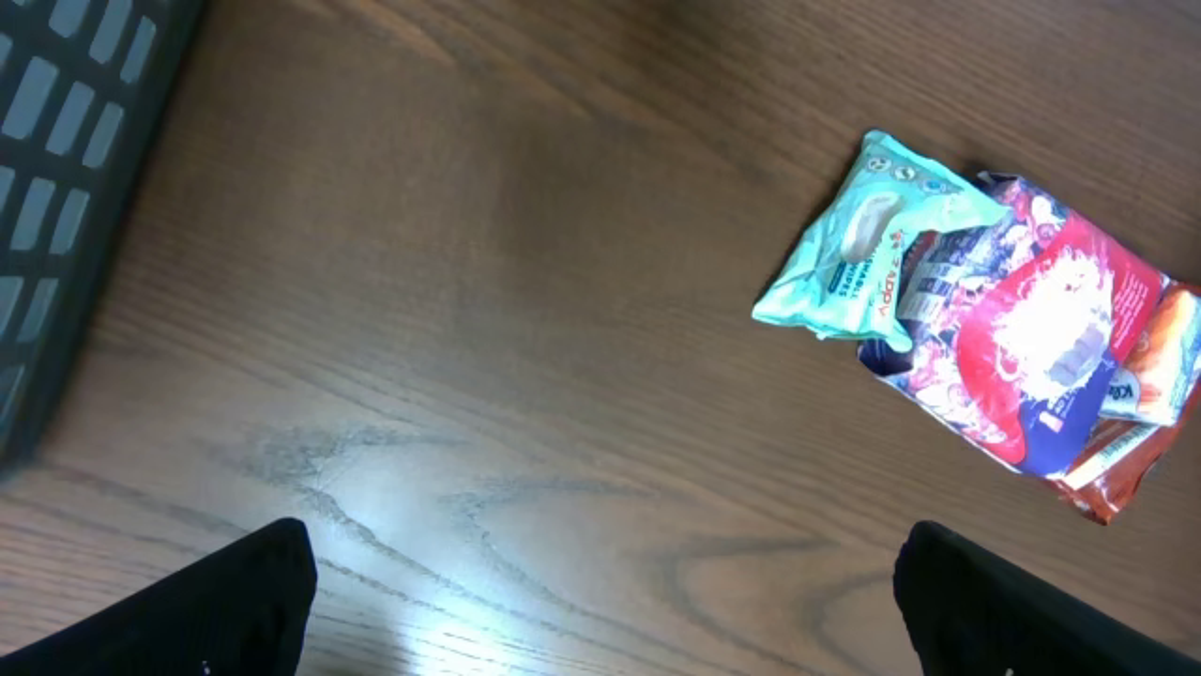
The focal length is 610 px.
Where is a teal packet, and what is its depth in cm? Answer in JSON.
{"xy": [903, 198], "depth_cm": 30.6}
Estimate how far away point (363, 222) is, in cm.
30.6
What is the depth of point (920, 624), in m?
0.089
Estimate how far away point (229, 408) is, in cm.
29.7
